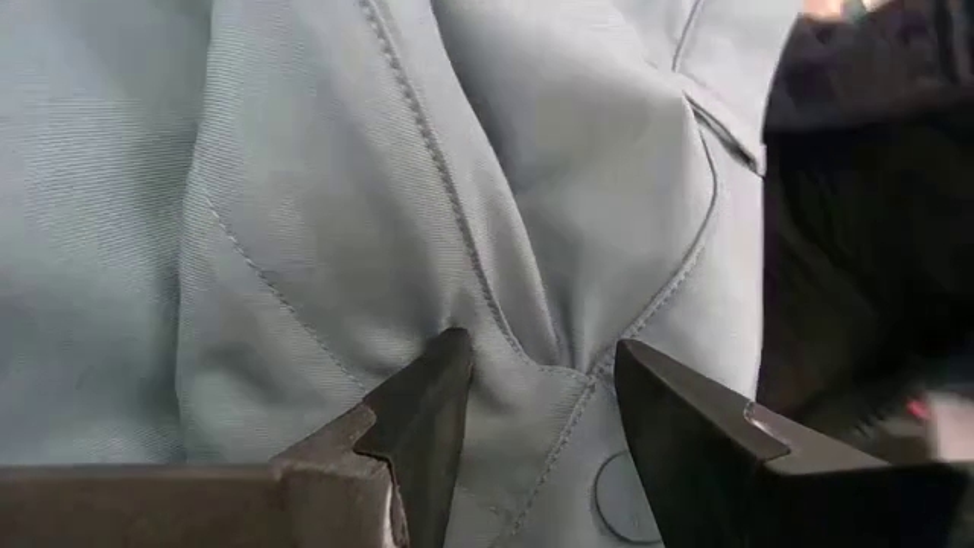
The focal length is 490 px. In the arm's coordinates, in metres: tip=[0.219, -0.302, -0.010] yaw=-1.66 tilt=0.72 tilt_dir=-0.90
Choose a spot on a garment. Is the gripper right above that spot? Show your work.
Garment: pixel (531, 343)
Going straight down, the gripper lands at: (537, 365)
Error right in the picture ≈ -0.003 m
Error up in the picture ≈ 0.005 m
Picture right, in the arm's axes = (cos(yaw), sin(yaw)) = (cos(-1.66), sin(-1.66)) = (-0.089, -0.996)
Picture up, in the arm's axes = (-sin(yaw), cos(yaw)) = (0.996, -0.089)
Move = error right × picture right + error up × picture up = -0.003 × (-0.089, -0.996) + 0.005 × (0.996, -0.089) = (0.005, 0.003) m
New position = tip + move = (0.219, -0.302) + (0.005, 0.003) = (0.224, -0.299) m
Length of the move = √(0.005² + 0.003²) = 0.006 m
Lined up (within 0.02 m)? 0.006 < 0.02, so yes
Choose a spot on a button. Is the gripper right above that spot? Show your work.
Button: pixel (624, 495)
Going straight down, the gripper lands at: (537, 365)
Error right in the picture ≈ 0.017 m
Error up in the picture ≈ -0.029 m
Picture right, in the arm's axes = (cos(yaw), sin(yaw)) = (cos(-1.66), sin(-1.66)) = (-0.089, -0.996)
Picture up, in the arm's axes = (-sin(yaw), cos(yaw)) = (0.996, -0.089)
Move = error right × picture right + error up × picture up = 0.017 × (-0.089, -0.996) + (-0.029) × (0.996, -0.089) = (-0.030, -0.014) m
New position = tip + move = (0.219, -0.302) + (-0.030, -0.014) = (0.189, -0.316) m
Length of the move = √((-0.030)² + (-0.014)²) = 0.033 m
Lined up (within 0.02 m)? 0.033 ≥ 0.02, so no
